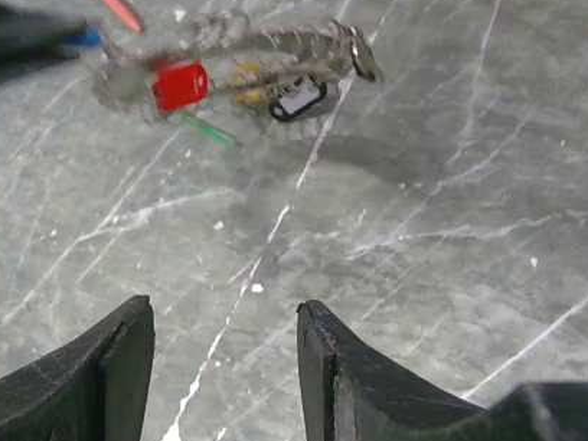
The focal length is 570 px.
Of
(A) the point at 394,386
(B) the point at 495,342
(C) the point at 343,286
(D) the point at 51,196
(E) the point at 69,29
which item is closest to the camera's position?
(A) the point at 394,386

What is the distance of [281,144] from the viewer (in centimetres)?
42.6

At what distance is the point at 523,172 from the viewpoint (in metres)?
0.36

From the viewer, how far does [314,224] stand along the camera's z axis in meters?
0.40

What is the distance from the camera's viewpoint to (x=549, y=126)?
1.193ft

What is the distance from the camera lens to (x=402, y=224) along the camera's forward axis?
1.242 feet

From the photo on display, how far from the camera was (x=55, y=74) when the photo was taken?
0.54m

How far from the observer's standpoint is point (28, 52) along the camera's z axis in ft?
0.71

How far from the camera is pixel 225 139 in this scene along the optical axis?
0.45 metres

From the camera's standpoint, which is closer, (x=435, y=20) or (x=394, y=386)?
(x=394, y=386)

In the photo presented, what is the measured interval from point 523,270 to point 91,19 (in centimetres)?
44.4

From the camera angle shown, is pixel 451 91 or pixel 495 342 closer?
pixel 495 342

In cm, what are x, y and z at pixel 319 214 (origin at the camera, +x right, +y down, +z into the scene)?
(1.7, -0.4, 40.1)

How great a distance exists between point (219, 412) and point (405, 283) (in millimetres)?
155

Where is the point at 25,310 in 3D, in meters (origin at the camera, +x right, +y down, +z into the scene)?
(-0.234, 0.078, 0.472)

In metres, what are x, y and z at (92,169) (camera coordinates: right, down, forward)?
(-0.177, -0.045, 0.487)

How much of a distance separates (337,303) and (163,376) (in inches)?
5.60

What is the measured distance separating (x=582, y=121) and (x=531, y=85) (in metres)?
0.04

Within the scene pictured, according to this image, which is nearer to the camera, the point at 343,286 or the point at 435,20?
the point at 343,286

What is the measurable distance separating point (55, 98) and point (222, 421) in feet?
1.12

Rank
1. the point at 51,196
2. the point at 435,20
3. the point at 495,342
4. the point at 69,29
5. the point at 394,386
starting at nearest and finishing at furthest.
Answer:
the point at 394,386 → the point at 69,29 → the point at 495,342 → the point at 435,20 → the point at 51,196

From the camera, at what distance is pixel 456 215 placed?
0.37 meters

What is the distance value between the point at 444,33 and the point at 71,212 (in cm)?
33.2
